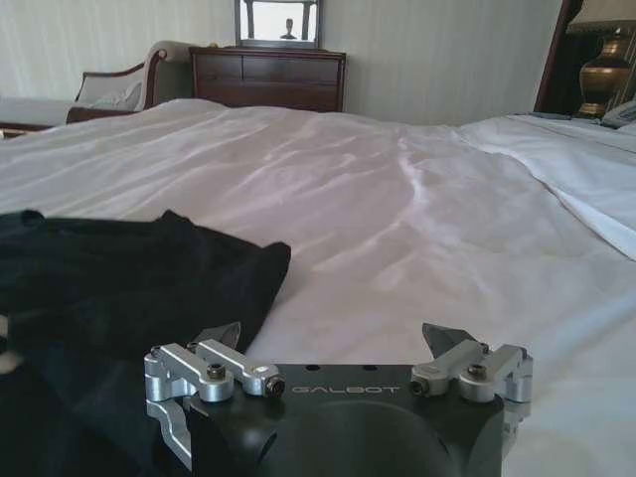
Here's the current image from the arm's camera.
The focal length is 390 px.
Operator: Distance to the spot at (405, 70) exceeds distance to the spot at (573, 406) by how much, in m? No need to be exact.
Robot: 2.8 m
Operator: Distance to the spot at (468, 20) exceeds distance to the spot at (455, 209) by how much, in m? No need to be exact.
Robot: 2.3 m
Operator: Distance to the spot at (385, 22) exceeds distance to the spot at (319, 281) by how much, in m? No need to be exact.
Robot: 2.5 m
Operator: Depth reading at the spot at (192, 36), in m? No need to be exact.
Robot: 3.1 m
